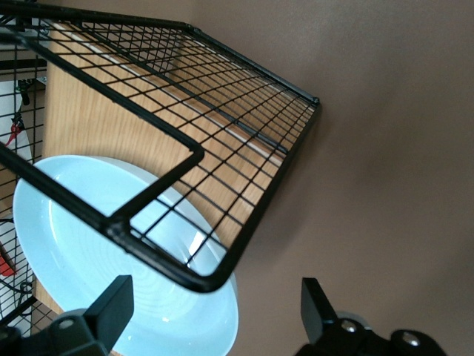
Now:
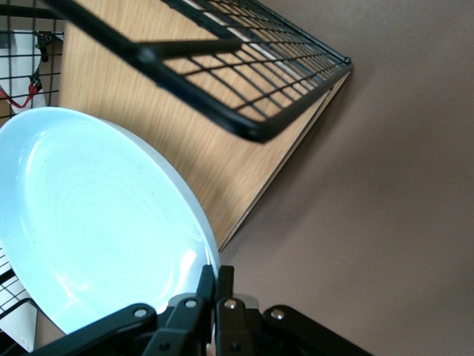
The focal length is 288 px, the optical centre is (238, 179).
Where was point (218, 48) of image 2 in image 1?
[180, 175]
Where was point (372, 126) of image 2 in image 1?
[343, 158]
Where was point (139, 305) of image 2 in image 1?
moved
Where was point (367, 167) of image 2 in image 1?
[342, 195]
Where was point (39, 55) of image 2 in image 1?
[21, 95]
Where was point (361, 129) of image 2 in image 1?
[333, 160]
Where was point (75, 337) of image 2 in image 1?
on the gripper
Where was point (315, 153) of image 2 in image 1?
[294, 182]
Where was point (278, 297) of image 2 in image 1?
[269, 316]
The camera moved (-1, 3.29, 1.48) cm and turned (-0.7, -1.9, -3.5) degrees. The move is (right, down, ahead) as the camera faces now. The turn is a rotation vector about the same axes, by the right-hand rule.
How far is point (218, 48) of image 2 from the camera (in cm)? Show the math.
Same point in image 1: (180, 175)
Lens distortion: small
With the camera's turn undone = (180, 175) rotated by (0.7, 1.9, 3.5) degrees = (190, 168)
Shift in y = 168 - 48 = 120 px
Pixels from centre = 168 - 179 = -11 px
Depth = (focal length * move down - pixels from centre * move ahead) / shift = (288 * 3.29 - (-11) * 1.48) / 120 = (947.52 - (-16.28)) / 120 = 963.8 / 120 = 8.0 cm
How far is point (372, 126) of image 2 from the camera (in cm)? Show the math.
Same point in image 1: (343, 158)
Lens distortion: small
With the camera's turn undone = (343, 158) rotated by (0.7, 1.9, 3.5) degrees = (355, 161)
Shift in y = 161 - 126 = 35 px
Pixels from centre = 161 - 179 = -18 px
Depth = (focal length * move down - pixels from centre * move ahead) / shift = (288 * 3.29 - (-18) * 1.48) / 35 = (947.52 - (-26.64)) / 35 = 974.16 / 35 = 27.8 cm
